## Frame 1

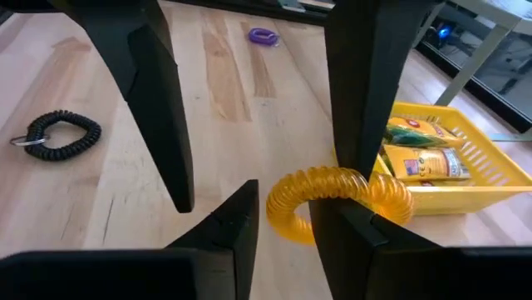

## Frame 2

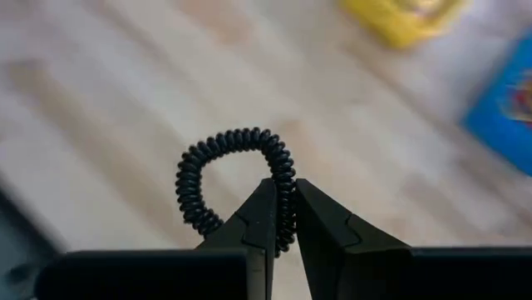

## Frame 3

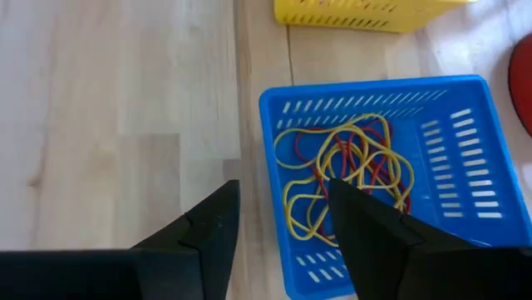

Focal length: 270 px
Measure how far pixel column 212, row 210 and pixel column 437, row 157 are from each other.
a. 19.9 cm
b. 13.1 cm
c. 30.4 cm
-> a. 19.9 cm
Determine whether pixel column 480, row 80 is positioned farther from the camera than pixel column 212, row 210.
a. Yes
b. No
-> a. Yes
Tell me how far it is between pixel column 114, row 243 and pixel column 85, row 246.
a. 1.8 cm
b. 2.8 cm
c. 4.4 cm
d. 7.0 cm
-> a. 1.8 cm
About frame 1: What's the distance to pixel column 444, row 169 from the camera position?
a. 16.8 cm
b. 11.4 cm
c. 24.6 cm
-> c. 24.6 cm
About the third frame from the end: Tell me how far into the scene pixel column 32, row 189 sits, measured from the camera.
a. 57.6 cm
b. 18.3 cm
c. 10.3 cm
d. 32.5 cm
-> b. 18.3 cm
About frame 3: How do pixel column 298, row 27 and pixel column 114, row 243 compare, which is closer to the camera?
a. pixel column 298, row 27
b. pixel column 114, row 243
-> b. pixel column 114, row 243
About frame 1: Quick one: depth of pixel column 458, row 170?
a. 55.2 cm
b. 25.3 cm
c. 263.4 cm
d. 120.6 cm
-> b. 25.3 cm
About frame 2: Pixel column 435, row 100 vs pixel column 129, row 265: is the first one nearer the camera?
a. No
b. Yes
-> a. No
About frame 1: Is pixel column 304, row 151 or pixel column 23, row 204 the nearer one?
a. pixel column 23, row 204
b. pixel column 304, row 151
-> a. pixel column 23, row 204
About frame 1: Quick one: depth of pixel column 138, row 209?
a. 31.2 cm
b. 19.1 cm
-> b. 19.1 cm
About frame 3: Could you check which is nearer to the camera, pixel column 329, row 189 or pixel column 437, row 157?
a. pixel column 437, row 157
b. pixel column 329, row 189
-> b. pixel column 329, row 189
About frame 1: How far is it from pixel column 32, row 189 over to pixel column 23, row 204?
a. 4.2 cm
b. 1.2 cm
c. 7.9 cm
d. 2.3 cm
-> b. 1.2 cm
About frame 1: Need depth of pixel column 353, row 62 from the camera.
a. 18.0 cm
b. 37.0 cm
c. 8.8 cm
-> c. 8.8 cm
